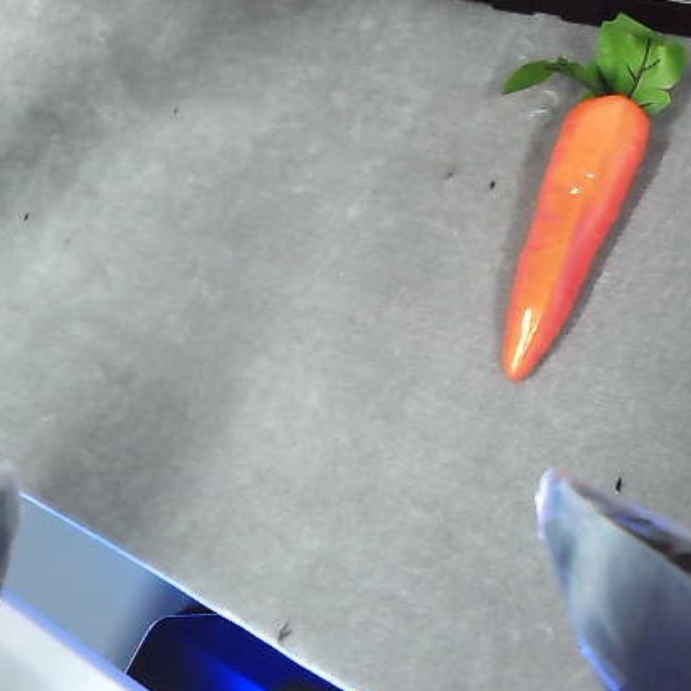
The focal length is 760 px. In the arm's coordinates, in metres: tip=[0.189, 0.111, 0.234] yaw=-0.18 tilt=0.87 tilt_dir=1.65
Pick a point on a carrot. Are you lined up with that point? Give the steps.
Carrot: at (572, 231)
Where the gripper would land if it went straight down: (435, 629)
Offset right in the image ≈ 0.080 m
Offset up in the image ≈ 0.165 m
Image right, in the arm's axes = (cos(yaw), sin(yaw)) = (cos(-0.18), sin(-0.18)) = (0.984, -0.179)
Image up, in the arm's axes = (-sin(yaw), cos(yaw)) = (0.179, 0.984)
Move = offset right · image right + offset up · image up = 0.080 · (0.984, -0.179) + 0.165 · (0.179, 0.984) = (0.108, 0.148) m
Target = tip + move = (0.189, 0.111) + (0.108, 0.148) = (0.297, 0.259) m
Length of the move = √(0.108² + 0.148²) = 0.183 m
Lined up (within 0.02 m)? 0.183 ≥ 0.02, so no
